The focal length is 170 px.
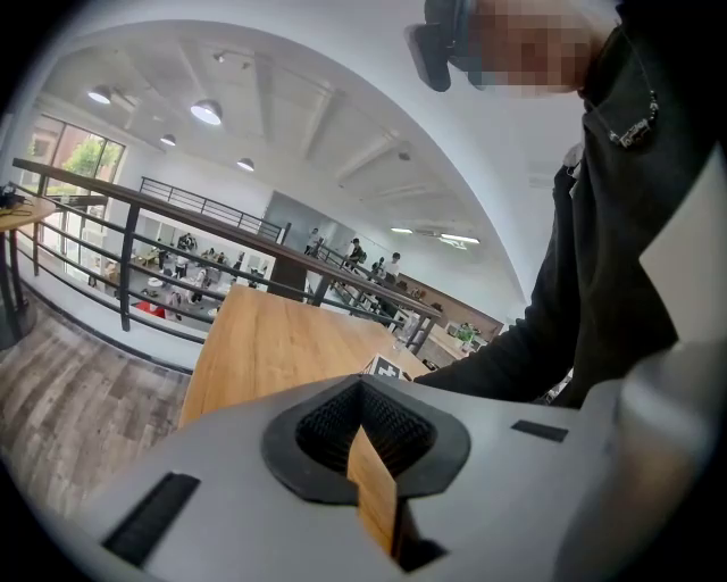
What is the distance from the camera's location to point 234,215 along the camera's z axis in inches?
139.98

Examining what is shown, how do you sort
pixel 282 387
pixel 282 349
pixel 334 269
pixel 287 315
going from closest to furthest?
pixel 282 387
pixel 282 349
pixel 287 315
pixel 334 269

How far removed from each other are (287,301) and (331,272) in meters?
0.269

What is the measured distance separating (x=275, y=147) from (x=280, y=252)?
4.405 m

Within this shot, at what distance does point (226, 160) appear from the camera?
2.890m

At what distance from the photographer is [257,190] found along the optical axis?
3.558 meters

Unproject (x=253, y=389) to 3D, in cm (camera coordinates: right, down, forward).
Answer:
(-24.9, 21.5, 32.9)

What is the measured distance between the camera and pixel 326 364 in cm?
54.7

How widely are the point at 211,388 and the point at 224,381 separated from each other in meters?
0.035

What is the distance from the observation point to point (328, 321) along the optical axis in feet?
2.769

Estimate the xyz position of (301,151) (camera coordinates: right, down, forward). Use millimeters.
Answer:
(-1404, -3332, 3173)

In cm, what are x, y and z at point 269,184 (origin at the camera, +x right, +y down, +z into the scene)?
(-231.8, -278.8, 357.3)

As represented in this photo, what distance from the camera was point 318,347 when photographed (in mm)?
616

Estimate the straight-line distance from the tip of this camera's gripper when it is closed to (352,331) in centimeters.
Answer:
77.6

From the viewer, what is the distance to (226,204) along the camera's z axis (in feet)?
11.061

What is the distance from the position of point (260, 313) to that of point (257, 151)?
476.3cm

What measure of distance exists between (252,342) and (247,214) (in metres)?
4.632

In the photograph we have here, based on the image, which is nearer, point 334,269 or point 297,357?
point 297,357

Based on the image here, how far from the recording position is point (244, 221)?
148.66 inches

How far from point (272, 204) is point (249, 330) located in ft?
15.129

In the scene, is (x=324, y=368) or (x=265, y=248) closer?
(x=324, y=368)

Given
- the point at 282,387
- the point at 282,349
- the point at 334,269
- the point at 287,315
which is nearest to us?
the point at 282,387

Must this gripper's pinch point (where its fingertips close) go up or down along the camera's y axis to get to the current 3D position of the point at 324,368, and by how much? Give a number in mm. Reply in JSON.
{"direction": "down", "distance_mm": 180}

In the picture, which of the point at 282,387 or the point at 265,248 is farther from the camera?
the point at 265,248

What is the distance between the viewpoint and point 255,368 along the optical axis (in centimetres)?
38.3

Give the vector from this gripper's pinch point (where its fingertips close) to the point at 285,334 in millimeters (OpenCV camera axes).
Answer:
(-286, 88, 477)
